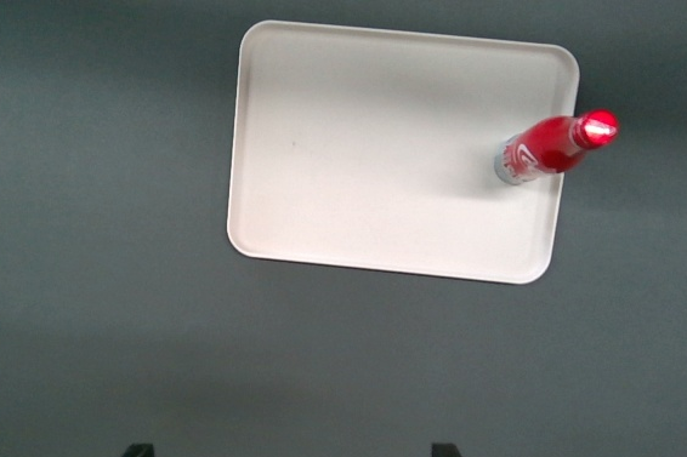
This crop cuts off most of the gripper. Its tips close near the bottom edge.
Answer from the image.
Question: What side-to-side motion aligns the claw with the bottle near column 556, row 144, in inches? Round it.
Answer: About 8 inches right, I think.

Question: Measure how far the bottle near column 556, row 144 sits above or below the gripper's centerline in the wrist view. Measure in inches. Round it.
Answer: Roughly 6 inches up.

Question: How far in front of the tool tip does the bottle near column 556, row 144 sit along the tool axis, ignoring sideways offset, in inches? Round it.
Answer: About 10 inches.

